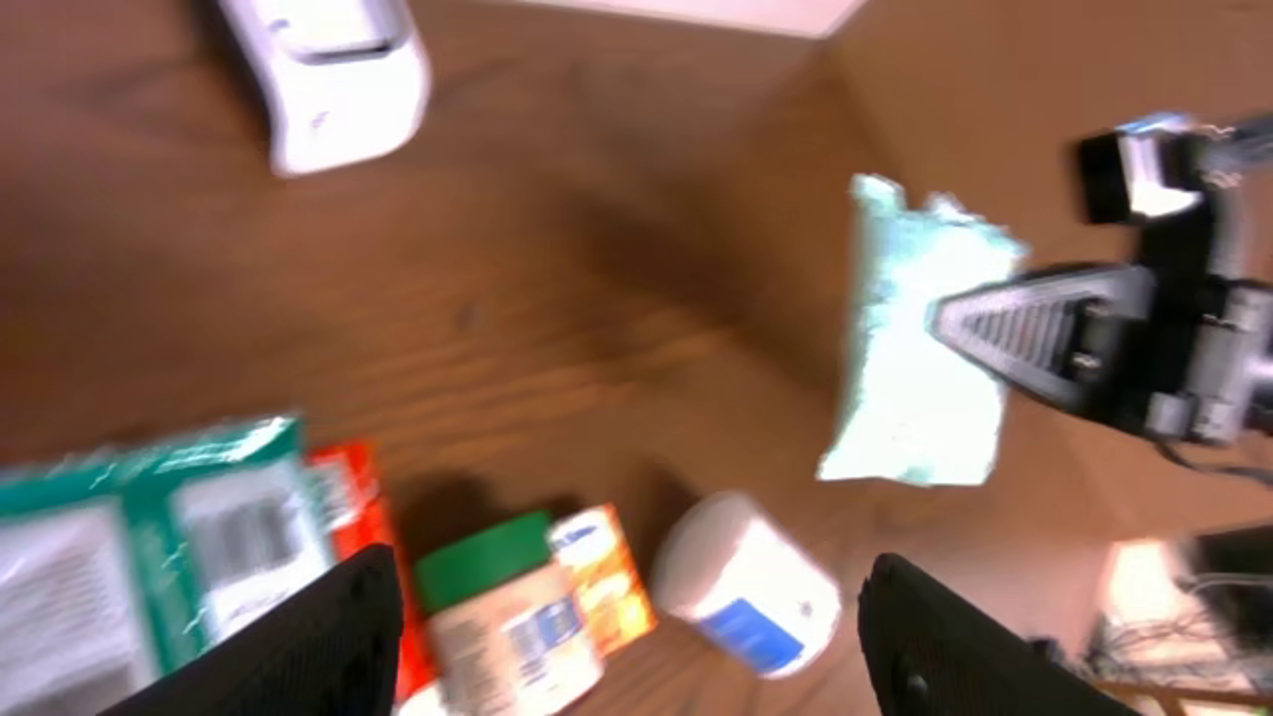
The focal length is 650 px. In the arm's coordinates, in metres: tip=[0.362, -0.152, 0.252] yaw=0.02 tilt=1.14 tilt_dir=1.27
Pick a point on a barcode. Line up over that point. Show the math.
Barcode: pixel (241, 537)
Spot straight below the gripper: (289, 709)
Offset right in the image ≈ -0.040 m
Offset up in the image ≈ 0.061 m
Image right, in the arm's axes = (cos(yaw), sin(yaw)) = (cos(0.02), sin(0.02)) = (1.000, 0.020)
Image up, in the arm's axes = (-sin(yaw), cos(yaw)) = (-0.020, 1.000)
Move = offset right · image right + offset up · image up = -0.040 · (1.000, 0.020) + 0.061 · (-0.020, 1.000) = (-0.041, 0.060) m
Target = tip + move = (0.362, -0.152) + (-0.041, 0.060) = (0.321, -0.092) m
Length of the move = √((-0.041)² + 0.060²) = 0.073 m
Lined up before moving (within 0.02 m)? 0.073 ≥ 0.02, so no
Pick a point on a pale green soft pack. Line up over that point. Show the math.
Pale green soft pack: pixel (921, 400)
Spot straight below the gripper: (289, 709)
Offset right in the image ≈ 0.186 m
Offset up in the image ≈ 0.118 m
Image right, in the arm's axes = (cos(yaw), sin(yaw)) = (cos(0.02), sin(0.02)) = (1.000, 0.020)
Image up, in the arm's axes = (-sin(yaw), cos(yaw)) = (-0.020, 1.000)
Move = offset right · image right + offset up · image up = 0.186 · (1.000, 0.020) + 0.118 · (-0.020, 1.000) = (0.184, 0.122) m
Target = tip + move = (0.362, -0.152) + (0.184, 0.122) = (0.546, -0.030) m
Length of the move = √(0.184² + 0.122²) = 0.221 m
Lined up before moving (within 0.02 m)? 0.221 ≥ 0.02, so no
